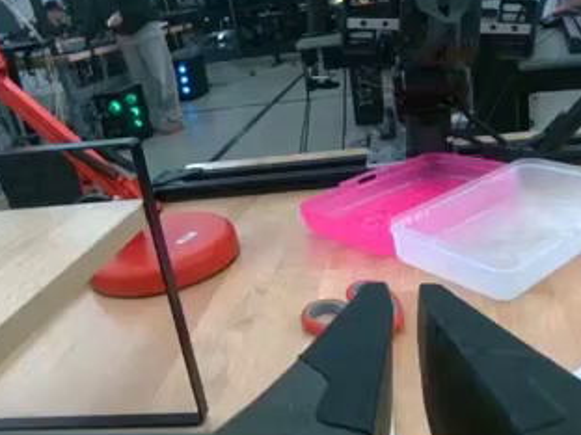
### Which one is farther, camera-wise: pixel x=505, y=108 or pixel x=405, y=79?
Pixel x=505, y=108.

### Which one is farther, camera-wise: pixel x=77, y=95 or pixel x=488, y=186?
Pixel x=77, y=95.

### Which one is farther, camera-wise: pixel x=473, y=328 or pixel x=177, y=15?
Pixel x=177, y=15.

### Give me the range from the camera to pixel x=336, y=162.
80.5 cm.

### Not the pixel distance, the real one: how far is pixel x=177, y=15 from pixel x=505, y=108?
429.1 cm.

